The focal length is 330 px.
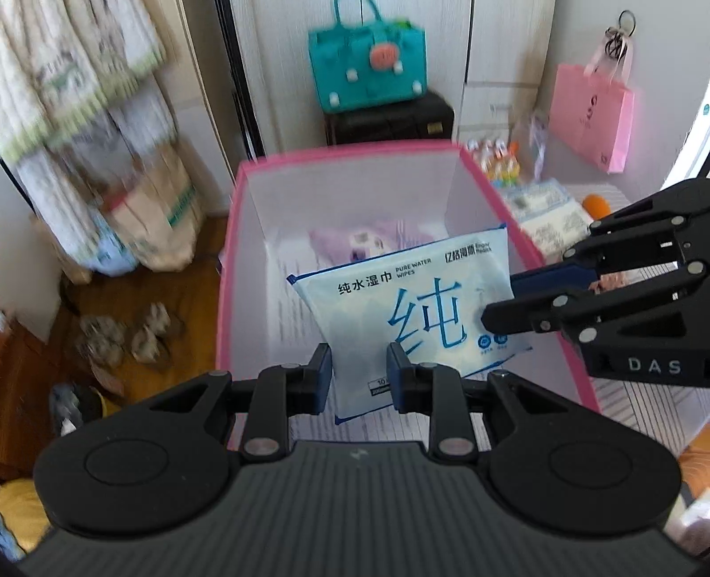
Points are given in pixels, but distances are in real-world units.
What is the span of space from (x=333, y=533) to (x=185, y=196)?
107.4cm

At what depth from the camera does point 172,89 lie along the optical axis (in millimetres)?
808

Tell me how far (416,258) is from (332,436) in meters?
0.153

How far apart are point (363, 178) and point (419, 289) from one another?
157mm

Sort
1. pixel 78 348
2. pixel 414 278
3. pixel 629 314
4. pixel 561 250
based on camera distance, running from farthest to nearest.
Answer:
pixel 78 348 > pixel 561 250 > pixel 414 278 > pixel 629 314

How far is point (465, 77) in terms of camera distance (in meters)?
0.903

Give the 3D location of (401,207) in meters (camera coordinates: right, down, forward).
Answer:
(0.043, -0.064, 0.314)

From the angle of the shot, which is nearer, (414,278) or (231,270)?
(414,278)

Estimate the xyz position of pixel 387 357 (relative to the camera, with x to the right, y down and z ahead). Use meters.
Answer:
(0.014, 0.037, 0.145)

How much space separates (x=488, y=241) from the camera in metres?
0.157

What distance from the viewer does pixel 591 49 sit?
635 mm

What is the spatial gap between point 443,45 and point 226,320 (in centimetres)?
100.9

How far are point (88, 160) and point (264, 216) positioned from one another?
3.759ft

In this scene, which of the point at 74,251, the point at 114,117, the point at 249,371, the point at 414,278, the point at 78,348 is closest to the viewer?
the point at 414,278

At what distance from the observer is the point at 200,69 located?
799 millimetres

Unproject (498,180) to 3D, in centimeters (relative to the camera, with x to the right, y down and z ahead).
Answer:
(52.1, -34.4, 110.8)

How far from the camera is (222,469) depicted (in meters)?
0.047

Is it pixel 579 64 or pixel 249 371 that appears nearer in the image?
pixel 249 371

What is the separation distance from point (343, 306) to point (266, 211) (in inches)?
7.04

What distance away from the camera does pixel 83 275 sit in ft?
3.010

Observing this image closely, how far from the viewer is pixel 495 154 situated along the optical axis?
3.630 feet

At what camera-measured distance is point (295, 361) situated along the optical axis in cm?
26.3

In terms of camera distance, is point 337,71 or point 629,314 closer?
point 629,314
